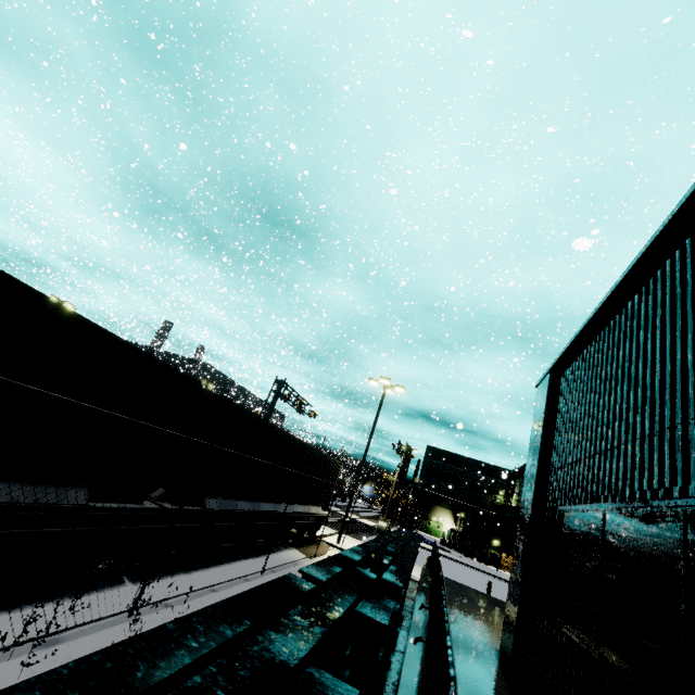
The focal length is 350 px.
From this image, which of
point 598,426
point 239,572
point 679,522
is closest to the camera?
point 679,522

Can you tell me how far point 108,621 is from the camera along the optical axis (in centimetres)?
579

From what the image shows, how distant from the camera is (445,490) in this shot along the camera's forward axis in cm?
6406

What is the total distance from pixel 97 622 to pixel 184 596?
2.29m

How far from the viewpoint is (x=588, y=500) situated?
4391mm

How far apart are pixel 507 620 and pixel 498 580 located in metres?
34.2

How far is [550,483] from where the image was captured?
6.05m

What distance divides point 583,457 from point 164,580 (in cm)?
860

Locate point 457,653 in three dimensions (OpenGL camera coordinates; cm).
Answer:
(167, -462, -525)

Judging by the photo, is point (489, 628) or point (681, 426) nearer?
point (681, 426)

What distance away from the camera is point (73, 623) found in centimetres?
530

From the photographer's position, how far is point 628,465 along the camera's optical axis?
3625mm

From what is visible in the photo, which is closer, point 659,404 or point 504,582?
point 659,404

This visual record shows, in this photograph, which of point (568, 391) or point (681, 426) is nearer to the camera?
point (681, 426)

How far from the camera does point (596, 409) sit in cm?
477

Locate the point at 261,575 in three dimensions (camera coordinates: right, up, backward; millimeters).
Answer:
(-2628, -6925, -10578)

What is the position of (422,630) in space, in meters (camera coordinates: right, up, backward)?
(1.24, -4.64, -5.70)

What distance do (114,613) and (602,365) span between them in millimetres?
8657

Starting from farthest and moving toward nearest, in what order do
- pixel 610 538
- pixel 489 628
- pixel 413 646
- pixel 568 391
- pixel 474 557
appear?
pixel 474 557 > pixel 489 628 > pixel 568 391 > pixel 413 646 > pixel 610 538

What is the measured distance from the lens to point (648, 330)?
12.6 ft

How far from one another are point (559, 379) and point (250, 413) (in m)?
7.72

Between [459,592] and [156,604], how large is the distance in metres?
8.08

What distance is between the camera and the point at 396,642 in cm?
850
